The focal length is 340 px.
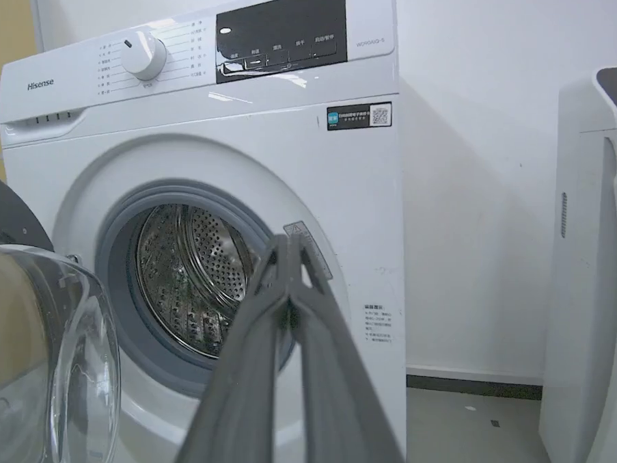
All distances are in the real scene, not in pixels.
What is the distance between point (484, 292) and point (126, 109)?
858 mm

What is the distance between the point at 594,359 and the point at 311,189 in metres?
0.53

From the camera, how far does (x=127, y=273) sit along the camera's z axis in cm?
55.1

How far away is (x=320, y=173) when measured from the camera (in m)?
0.37

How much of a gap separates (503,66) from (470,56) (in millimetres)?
71

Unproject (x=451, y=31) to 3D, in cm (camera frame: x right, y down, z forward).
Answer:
(31.3, -44.0, 74.1)

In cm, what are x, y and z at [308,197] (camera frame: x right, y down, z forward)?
(0.0, -3.8, 38.3)

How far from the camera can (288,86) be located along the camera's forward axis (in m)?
0.37

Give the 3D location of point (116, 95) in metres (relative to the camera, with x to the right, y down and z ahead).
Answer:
(-0.258, -0.183, 0.428)

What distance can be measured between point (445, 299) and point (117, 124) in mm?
822

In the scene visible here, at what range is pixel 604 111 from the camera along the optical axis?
1.476 ft

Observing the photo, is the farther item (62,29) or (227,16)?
(62,29)

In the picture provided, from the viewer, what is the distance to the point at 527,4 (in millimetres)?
695

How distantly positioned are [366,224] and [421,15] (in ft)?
2.07

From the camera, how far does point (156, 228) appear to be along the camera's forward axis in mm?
553

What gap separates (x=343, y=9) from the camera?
33.6 centimetres

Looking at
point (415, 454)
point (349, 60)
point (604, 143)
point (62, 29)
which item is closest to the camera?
point (349, 60)

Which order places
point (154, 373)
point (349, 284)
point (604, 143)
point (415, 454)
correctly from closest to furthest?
point (349, 284)
point (604, 143)
point (154, 373)
point (415, 454)

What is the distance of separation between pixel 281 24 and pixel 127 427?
0.66m

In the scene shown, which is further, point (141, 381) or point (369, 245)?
point (141, 381)

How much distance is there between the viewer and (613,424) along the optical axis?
1.687 feet

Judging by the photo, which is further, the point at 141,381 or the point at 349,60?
the point at 141,381

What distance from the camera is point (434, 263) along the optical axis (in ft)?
2.86
